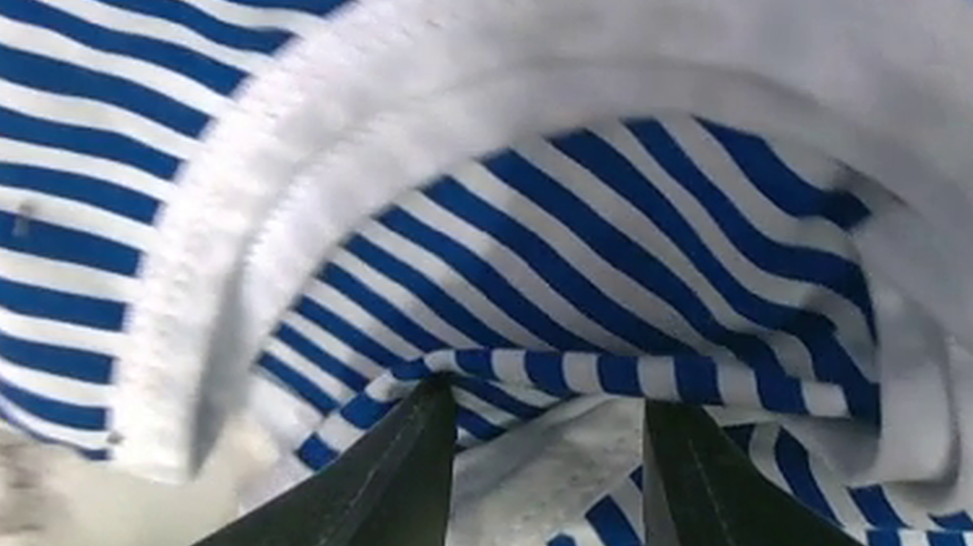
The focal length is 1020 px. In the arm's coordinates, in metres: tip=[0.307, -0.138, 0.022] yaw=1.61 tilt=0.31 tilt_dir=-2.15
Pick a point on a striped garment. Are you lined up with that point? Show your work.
Striped garment: at (878, 53)
Where the gripper would land: (554, 412)
Gap right in the image ≈ 0.036 m
Gap up in the image ≈ 0.061 m
Image right, in the arm's axes = (cos(yaw), sin(yaw)) = (cos(1.61), sin(1.61)) = (-0.039, 0.999)
Image up, in the arm's axes = (-sin(yaw), cos(yaw)) = (-0.999, -0.039)
Move = gap right × image right + gap up × image up = 0.036 × (-0.039, 0.999) + 0.061 × (-0.999, -0.039) = (-0.062, 0.034) m
Goal = tip + move = (0.307, -0.138) + (-0.062, 0.034) = (0.245, -0.104) m
Distance to move = √((-0.062)² + 0.034²) = 0.071 m
Lined up (within 0.02 m)? 0.071 ≥ 0.02, so no
